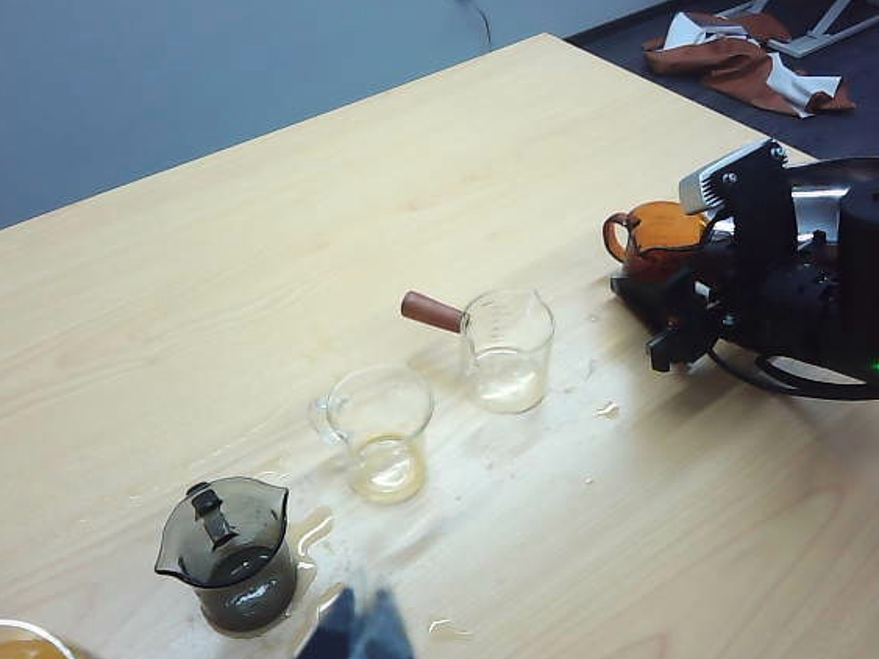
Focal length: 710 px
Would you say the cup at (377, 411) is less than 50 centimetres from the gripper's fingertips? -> yes
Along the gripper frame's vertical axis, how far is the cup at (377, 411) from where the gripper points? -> 19.5 centimetres down
